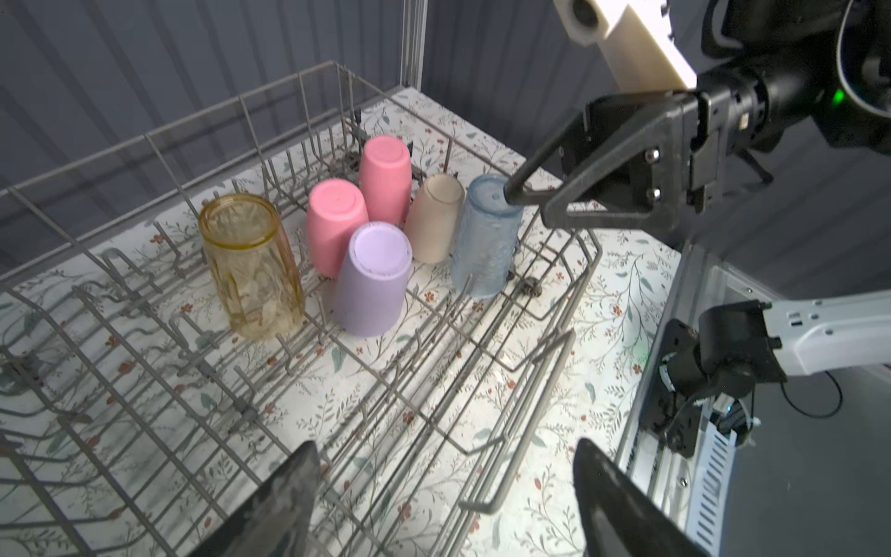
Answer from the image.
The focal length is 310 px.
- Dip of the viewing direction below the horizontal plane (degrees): 55
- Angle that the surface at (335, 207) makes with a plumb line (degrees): 82
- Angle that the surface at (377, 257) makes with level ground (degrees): 10
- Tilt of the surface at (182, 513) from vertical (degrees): 89
